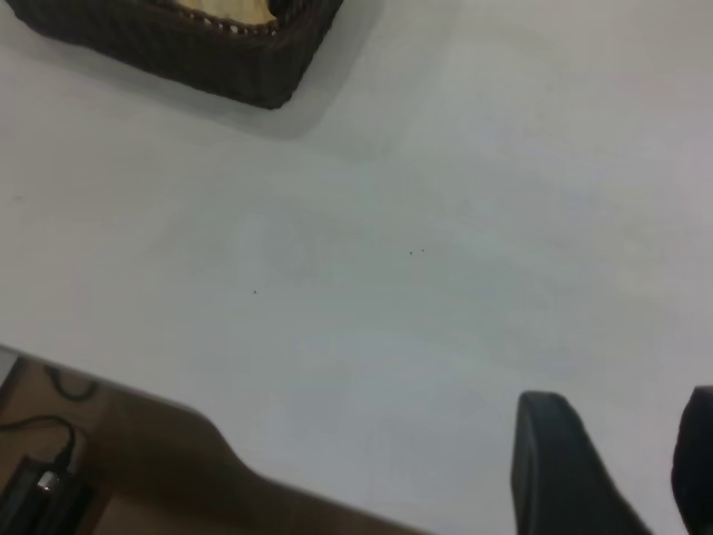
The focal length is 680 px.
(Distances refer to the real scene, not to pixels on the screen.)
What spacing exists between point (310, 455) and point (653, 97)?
38.0 centimetres

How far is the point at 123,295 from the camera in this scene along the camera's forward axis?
46.4 cm

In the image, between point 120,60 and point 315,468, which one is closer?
point 315,468

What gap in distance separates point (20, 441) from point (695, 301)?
128.6cm

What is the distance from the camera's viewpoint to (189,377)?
17.27 inches

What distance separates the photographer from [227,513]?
1274 mm

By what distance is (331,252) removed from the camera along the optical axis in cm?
47.7

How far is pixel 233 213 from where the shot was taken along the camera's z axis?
0.492 meters

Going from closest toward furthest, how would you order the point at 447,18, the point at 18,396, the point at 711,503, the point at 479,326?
the point at 711,503
the point at 479,326
the point at 447,18
the point at 18,396

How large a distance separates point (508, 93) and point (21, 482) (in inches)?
44.53

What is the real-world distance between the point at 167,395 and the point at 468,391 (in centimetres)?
19.2

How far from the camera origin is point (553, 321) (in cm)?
45.3

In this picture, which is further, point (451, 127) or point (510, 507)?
point (451, 127)

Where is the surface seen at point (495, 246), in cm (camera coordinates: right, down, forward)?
(10.2, -1.9, 47.8)

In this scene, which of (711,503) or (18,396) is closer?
(711,503)

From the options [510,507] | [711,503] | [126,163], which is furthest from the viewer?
[126,163]

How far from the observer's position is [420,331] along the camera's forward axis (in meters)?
0.450

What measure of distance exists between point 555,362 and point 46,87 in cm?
43.9

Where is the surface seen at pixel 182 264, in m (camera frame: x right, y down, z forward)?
(-0.117, -0.006, 0.474)

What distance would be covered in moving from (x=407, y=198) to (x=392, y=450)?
18.2 cm

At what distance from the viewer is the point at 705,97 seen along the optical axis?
0.534m

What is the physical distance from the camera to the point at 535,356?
442mm

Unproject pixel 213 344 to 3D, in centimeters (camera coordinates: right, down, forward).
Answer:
(-9.1, 4.7, 44.8)
